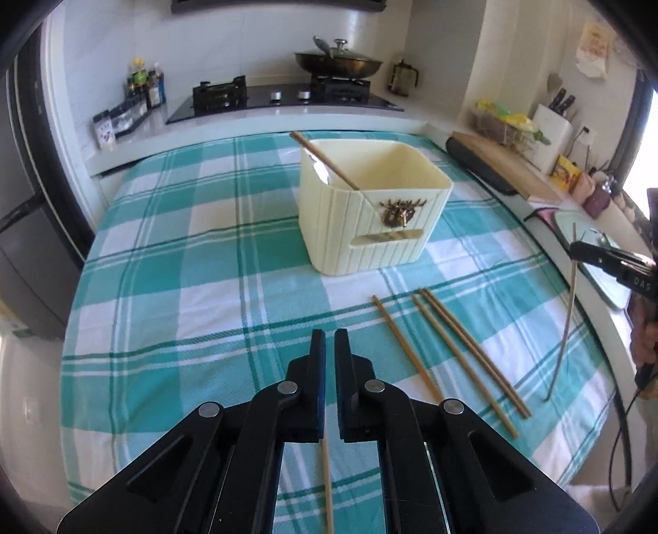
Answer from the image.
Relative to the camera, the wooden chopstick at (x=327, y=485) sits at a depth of 166 millimetres.
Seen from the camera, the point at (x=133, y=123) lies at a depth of 528 millimetres.
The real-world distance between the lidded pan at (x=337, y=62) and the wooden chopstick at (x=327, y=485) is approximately 956 millimetres.
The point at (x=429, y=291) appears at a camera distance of 310 millimetres.
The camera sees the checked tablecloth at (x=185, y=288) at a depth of 281 millimetres.
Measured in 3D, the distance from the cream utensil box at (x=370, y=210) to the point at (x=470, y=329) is 199 millimetres.
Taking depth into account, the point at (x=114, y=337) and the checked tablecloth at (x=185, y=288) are 118 millimetres apart.
